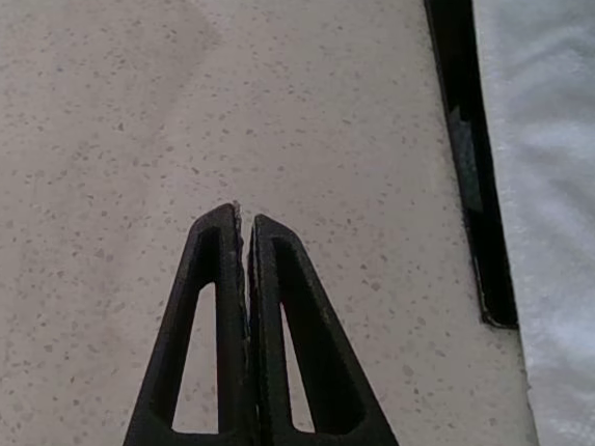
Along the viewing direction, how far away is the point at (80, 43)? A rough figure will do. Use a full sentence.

Relative to the camera, the point at (80, 43) sits at a depth of 32 centimeters.

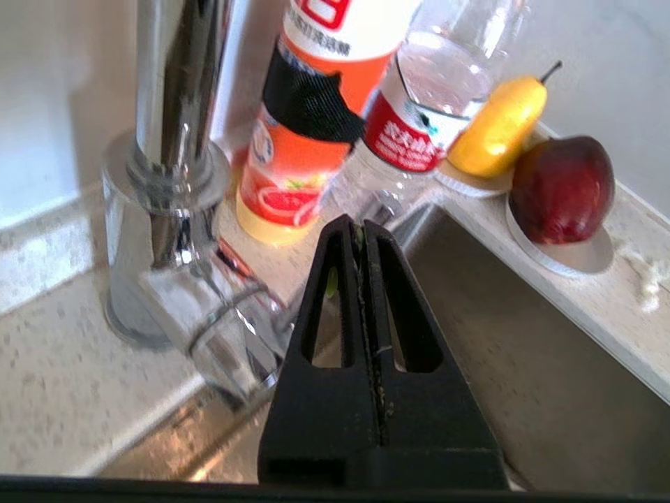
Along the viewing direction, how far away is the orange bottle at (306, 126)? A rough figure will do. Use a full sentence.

Relative to the camera, the orange bottle at (306, 126) sits at a depth of 21 centimeters.

